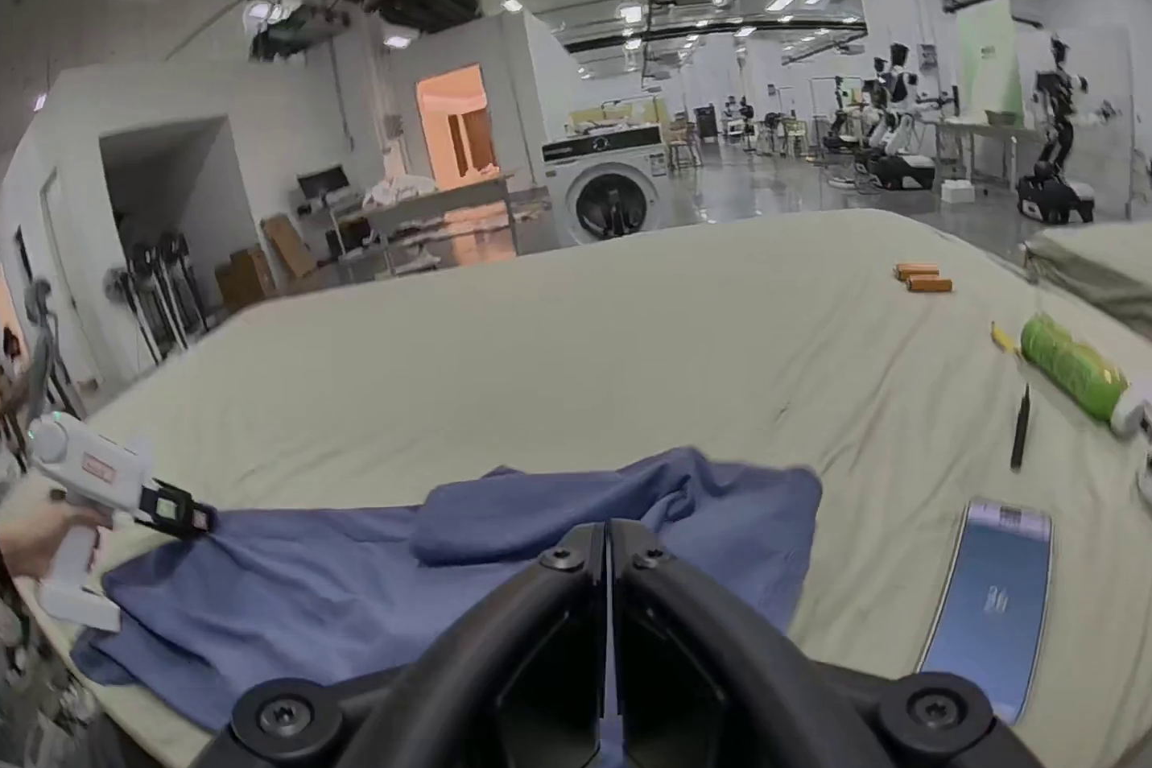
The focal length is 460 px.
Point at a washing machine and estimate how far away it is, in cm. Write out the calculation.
Pixel: (607, 179)
Endpoints: (550, 194), (667, 173)
Size in pixels = sqrt((667 - 550)^2 + (194 - 173)^2) = 119 px
Physical size ≈ 58.6 cm
Depth = focal length * physical size / size in pixels = 460 * 58.6 / 119 = 226.5 cm
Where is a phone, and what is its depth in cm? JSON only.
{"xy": [993, 552], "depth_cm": 20.5}
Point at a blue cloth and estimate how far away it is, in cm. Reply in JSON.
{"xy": [311, 595], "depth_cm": 26.7}
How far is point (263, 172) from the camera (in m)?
4.523
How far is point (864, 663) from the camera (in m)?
0.183
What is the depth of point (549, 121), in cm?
679.1
